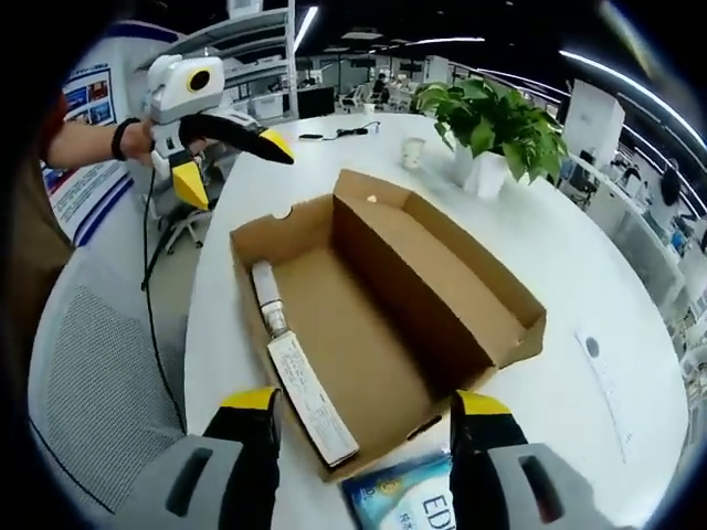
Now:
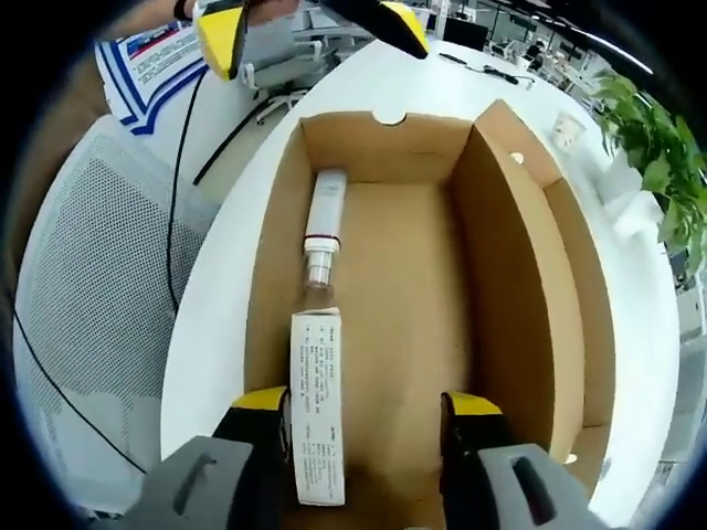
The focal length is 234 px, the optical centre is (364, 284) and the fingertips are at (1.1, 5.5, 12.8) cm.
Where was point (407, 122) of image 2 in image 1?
[293, 212]
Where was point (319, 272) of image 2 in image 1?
[278, 322]
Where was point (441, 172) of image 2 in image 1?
[327, 235]
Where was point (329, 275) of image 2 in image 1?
[285, 322]
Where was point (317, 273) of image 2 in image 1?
[277, 323]
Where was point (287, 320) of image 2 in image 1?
[266, 350]
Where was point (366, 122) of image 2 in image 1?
[270, 221]
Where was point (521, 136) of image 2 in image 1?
[368, 183]
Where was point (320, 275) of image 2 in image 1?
[280, 324]
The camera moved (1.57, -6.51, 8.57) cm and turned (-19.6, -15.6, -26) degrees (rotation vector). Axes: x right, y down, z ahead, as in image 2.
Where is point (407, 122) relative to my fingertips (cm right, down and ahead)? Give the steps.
Match in image 1: (293, 212)
Lens distortion: too large to triangulate
Estimated depth ≈ 15.8 cm
Right of the camera ≈ 3.5 cm
Down from the camera ≈ -13.6 cm
Offset = (right, down, depth) - fingertips = (3.5, -13.6, 15.8) - (1.1, 5.5, 12.8) = (2.4, -19.1, 3.0) cm
Between the fingers? no
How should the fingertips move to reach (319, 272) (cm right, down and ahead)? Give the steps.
Match in image 1: (278, 322)
Lens distortion: small
Without the rotation = (278, 322) rotated by (19.6, 15.6, 26) degrees = (353, 217)
Parallax in y = 217 - 272 = -55 px
Pixels from centre = 217 - 284 = -67 px
Depth = (focal length × move down - pixels from centre × move ahead) / parallax = (234 × (-6.51) - (-67) × 8.57) / (-55) = (-1523.34 - (-574.19)) / (-55) = -949.15 / (-55) = 17.3 cm
Right of the camera = (x - centre x) × depth / focal length = (319 - 364) × 17.3 / 234 = -3.3 cm
Down from the camera = (y - centre y) × depth / focal length = (272 - 284) × 17.3 / 234 = -0.9 cm
Offset = (right, down, depth) - fingertips = (-3.3, -0.9, 17.3) - (1.1, 5.5, 12.8) = (-4.4, -6.4, 4.5) cm
Between the fingers? no
